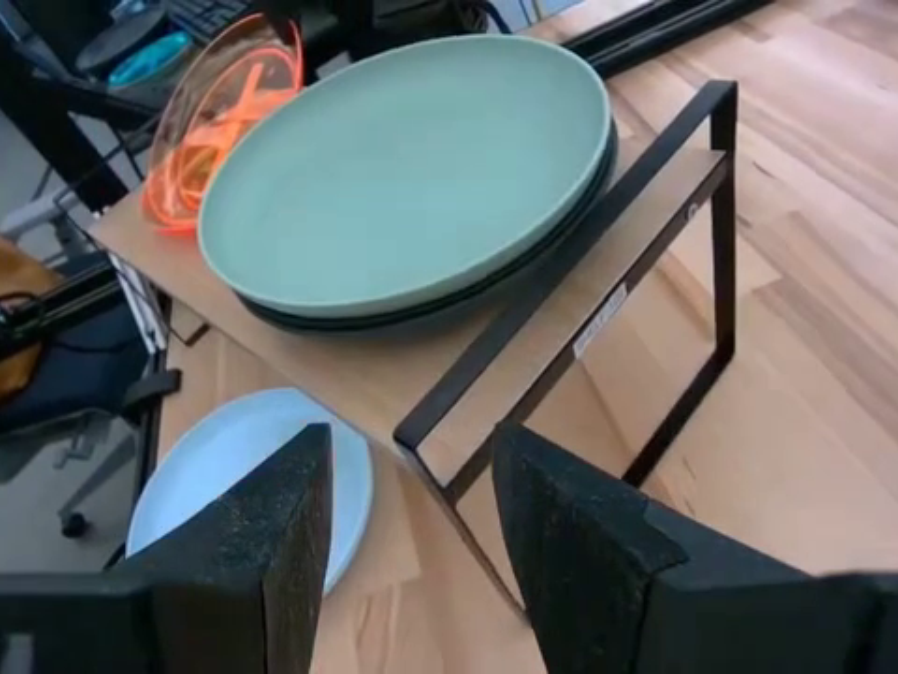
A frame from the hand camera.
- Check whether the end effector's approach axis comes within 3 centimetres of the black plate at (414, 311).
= yes
